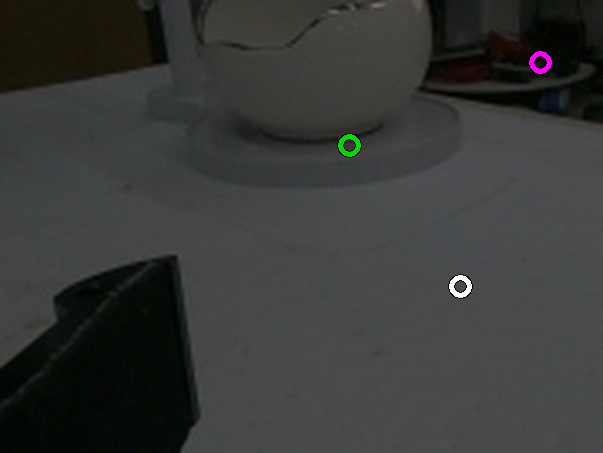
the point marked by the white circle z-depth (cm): 27.7
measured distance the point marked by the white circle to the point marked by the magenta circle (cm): 278.1
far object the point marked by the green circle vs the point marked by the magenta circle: point marked by the magenta circle
